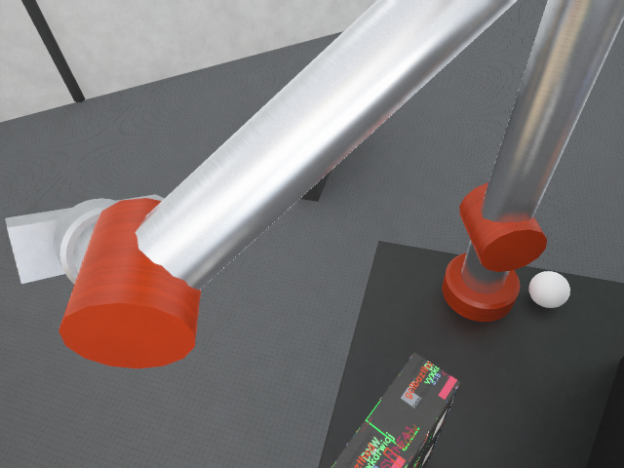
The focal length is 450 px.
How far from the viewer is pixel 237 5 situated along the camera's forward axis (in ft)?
7.109

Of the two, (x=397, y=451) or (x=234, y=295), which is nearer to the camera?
(x=397, y=451)

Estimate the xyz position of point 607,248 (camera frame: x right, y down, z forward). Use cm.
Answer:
(89.4, 4.3, 134.6)

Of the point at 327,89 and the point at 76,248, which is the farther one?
the point at 76,248

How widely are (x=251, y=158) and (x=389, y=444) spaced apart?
0.192m

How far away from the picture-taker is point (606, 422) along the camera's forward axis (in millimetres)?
421

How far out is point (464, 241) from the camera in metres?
1.405

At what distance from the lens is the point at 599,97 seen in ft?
6.143

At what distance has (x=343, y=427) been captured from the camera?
1.496ft

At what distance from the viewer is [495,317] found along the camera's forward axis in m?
0.515

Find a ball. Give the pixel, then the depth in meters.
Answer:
(549, 290), 0.504 meters

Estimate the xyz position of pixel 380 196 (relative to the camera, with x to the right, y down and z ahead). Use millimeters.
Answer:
(242, -132, 1570)

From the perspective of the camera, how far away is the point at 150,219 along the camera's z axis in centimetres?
22.8

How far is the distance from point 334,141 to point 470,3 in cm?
9.2

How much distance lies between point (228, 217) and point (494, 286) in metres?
0.377

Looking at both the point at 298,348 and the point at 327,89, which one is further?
the point at 298,348

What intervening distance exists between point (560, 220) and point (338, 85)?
145.0cm

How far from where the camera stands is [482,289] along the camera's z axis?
50.5cm
